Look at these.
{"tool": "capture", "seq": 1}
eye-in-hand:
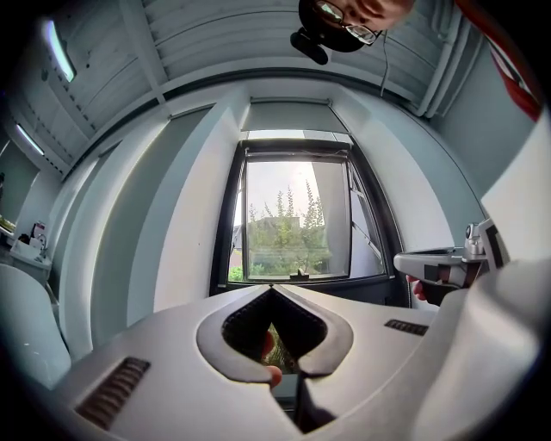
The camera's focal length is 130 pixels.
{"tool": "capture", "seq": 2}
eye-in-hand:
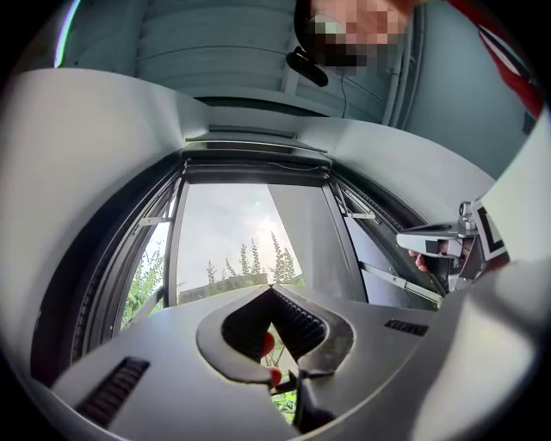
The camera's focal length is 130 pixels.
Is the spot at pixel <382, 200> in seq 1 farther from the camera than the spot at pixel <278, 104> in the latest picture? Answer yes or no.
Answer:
no
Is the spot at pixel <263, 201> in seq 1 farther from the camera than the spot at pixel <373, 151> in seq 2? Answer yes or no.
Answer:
yes
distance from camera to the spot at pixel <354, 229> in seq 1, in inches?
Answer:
28.7 inches
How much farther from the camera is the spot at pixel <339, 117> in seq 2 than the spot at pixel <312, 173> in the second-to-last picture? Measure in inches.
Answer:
11.9 inches
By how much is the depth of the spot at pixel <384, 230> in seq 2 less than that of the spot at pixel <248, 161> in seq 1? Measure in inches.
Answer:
17.3 inches
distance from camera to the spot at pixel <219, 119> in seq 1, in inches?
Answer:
16.3 inches
